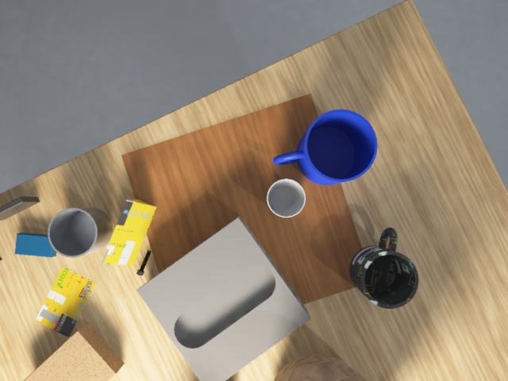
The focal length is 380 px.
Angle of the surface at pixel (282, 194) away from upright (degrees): 90
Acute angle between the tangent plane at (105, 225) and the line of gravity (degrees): 1
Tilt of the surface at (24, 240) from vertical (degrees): 90
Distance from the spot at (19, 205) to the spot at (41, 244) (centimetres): 6.0
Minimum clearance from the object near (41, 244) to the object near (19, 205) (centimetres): 2.8
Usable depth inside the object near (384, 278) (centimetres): 6.0
